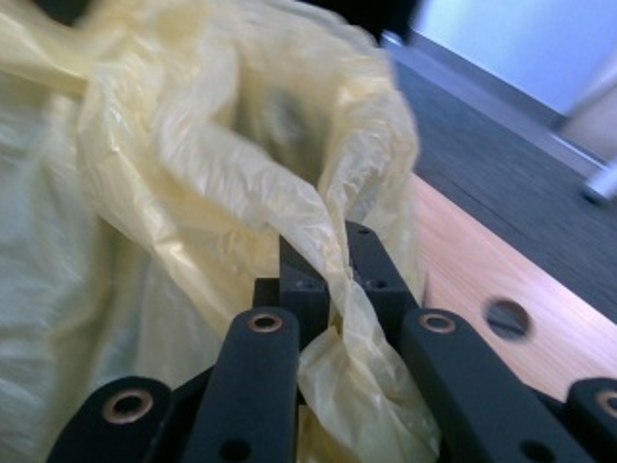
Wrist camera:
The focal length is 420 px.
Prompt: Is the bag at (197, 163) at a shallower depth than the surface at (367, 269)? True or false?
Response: False

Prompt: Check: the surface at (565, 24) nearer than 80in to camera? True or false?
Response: True

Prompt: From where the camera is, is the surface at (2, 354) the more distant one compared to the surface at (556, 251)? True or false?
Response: False

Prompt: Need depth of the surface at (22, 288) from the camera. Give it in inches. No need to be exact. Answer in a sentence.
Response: Measured from the camera, the surface at (22, 288) is 8in away.

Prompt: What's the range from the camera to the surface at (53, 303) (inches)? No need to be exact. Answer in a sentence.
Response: The distance between the camera and the surface at (53, 303) comes out to 8in.

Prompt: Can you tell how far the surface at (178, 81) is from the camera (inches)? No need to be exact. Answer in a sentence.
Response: The distance from the camera to the surface at (178, 81) is 7in.

